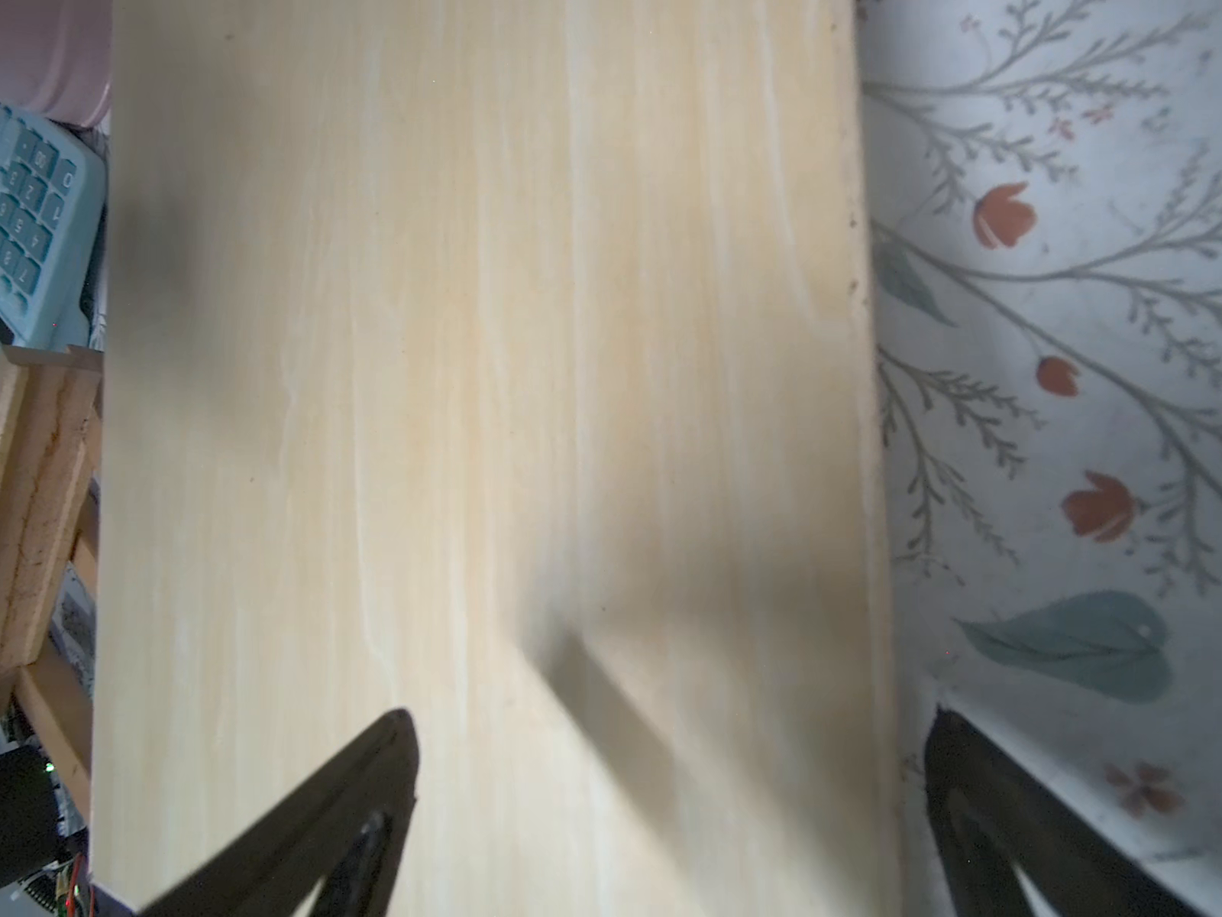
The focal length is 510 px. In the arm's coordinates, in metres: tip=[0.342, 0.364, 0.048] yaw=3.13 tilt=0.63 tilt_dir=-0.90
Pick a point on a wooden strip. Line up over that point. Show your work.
Wooden strip: pixel (66, 711)
Going straight down, the gripper lands at: (684, 737)
Error right in the picture ≈ -0.353 m
Error up in the picture ≈ -0.075 m, ignoring height (the point only appears above the landing spot because of the viewpoint)
Picture right, in the arm's axes = (cos(yaw), sin(yaw)) = (cos(3.13), sin(3.13)) = (-1.000, 0.012)
Picture up, in the arm's axes = (-sin(yaw), cos(yaw)) = (-0.012, -1.000)
Move = error right * picture right + error up * picture up = -0.353 * (-1.000, 0.012) + (-0.075) * (-0.012, -1.000) = (0.354, 0.071) m
Goal = tip + move = (0.342, 0.364) + (0.354, 0.071) = (0.696, 0.435) m
Distance to move = sqrt(0.354^2 + 0.071^2) = 0.361 m
Lined up before moving (within 0.02 m)? 0.361 >= 0.02, so no
